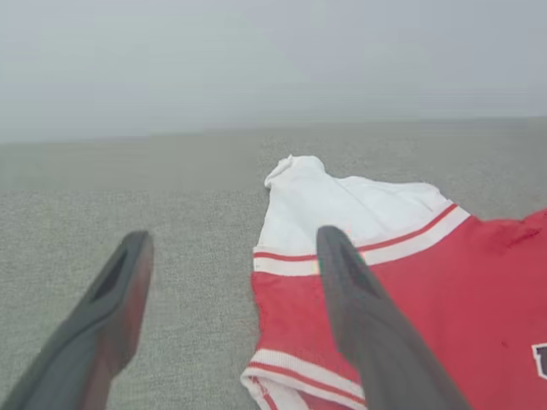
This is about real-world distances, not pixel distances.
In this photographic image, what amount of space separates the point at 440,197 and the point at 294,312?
0.159 meters

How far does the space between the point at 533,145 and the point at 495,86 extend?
0.965 ft

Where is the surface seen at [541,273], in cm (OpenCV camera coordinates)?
(18.3, 4.7, 28.6)

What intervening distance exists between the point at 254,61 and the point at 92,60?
218 millimetres

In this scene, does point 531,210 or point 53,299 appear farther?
point 531,210

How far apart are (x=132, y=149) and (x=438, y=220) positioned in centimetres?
28.9

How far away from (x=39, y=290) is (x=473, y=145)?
1.372 feet

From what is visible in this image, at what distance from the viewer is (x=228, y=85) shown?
601 millimetres

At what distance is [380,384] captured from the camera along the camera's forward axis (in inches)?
2.70

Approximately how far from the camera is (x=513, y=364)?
232 mm

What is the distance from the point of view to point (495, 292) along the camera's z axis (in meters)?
0.272

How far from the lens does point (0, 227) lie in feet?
0.999

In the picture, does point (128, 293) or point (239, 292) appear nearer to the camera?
point (128, 293)

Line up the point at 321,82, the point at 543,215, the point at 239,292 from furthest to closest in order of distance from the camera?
1. the point at 321,82
2. the point at 543,215
3. the point at 239,292

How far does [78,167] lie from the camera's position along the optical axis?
379 mm

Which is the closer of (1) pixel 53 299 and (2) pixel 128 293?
(2) pixel 128 293

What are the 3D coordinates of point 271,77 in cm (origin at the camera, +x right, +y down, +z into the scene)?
(-0.2, -18.6, 60.6)

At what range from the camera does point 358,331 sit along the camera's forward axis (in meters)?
0.079

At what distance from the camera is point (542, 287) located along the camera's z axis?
27.7cm

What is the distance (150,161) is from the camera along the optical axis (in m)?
0.390

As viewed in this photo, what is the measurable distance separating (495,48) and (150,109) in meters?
0.537

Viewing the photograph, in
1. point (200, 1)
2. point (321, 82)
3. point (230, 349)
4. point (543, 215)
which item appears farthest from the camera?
point (321, 82)

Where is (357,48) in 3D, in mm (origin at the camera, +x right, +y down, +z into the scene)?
(122, -227, 607)
